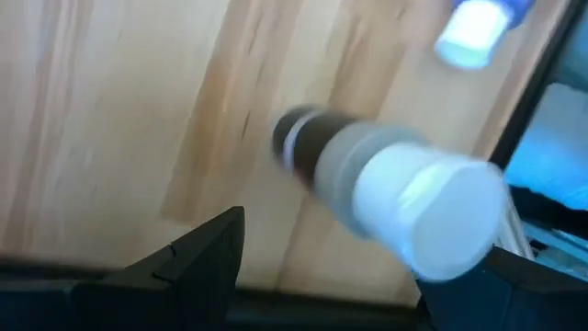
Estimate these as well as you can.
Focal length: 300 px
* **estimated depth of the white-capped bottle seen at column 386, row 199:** 6 cm
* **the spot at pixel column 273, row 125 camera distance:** 14 cm
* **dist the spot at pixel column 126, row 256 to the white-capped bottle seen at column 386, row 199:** 13 cm
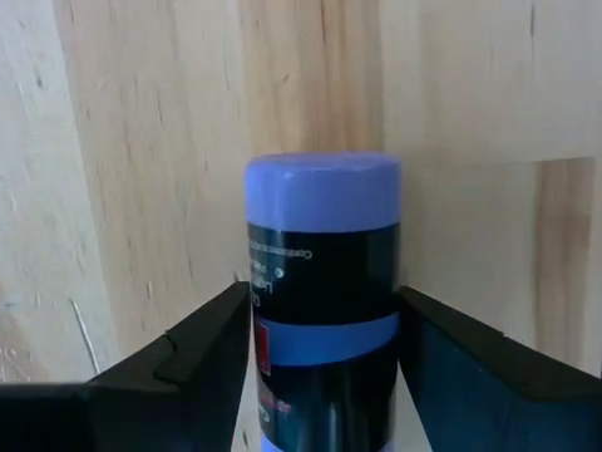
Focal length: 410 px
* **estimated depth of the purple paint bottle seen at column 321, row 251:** 8 cm
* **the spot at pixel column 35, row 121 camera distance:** 10 cm
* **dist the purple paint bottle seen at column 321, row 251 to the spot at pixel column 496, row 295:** 6 cm
